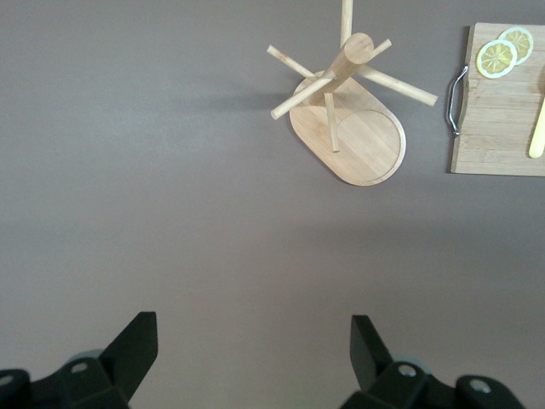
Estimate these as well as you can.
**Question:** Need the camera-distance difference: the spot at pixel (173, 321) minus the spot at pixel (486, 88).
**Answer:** ~89 mm

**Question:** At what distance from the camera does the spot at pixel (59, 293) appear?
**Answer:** ~613 mm

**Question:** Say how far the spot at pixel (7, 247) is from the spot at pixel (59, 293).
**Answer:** ~122 mm

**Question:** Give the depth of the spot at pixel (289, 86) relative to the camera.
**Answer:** ~550 mm

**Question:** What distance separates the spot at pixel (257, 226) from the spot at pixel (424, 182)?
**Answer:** ~306 mm

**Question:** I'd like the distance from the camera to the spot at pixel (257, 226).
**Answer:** ~594 mm

